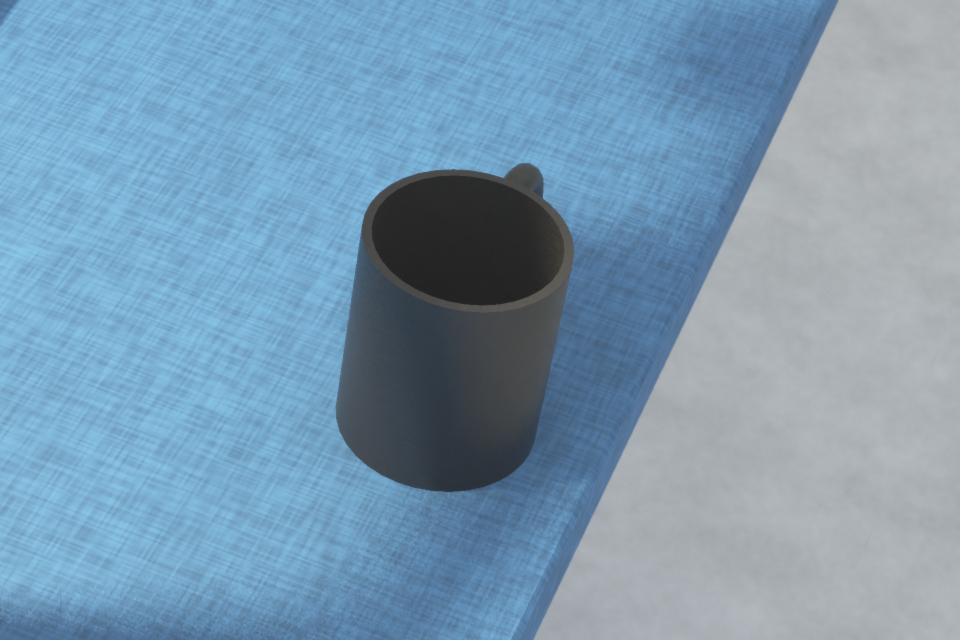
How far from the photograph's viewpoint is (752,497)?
1.783 metres

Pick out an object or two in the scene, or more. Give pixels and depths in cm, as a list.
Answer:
- mug [446, 359]: 85.4 cm

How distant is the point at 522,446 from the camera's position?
898mm

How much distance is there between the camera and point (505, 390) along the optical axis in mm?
868

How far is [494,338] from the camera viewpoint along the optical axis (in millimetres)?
850

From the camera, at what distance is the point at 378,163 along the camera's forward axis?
100.6cm

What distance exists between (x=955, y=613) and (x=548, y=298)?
94.1 cm

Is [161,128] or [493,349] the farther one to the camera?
[161,128]

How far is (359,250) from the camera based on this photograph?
864 millimetres

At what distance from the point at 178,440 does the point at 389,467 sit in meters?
0.067

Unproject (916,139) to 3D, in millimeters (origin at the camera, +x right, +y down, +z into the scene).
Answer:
(318, -132, 2075)

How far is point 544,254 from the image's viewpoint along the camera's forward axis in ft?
2.911

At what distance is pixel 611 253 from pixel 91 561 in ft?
0.760

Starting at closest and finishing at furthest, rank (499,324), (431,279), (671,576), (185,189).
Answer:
(499,324) < (431,279) < (185,189) < (671,576)

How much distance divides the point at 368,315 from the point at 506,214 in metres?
0.060

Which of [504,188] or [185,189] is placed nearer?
[504,188]

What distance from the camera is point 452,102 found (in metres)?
1.037

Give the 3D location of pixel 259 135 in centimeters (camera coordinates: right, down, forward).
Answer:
(-7.8, -6.5, 100.8)
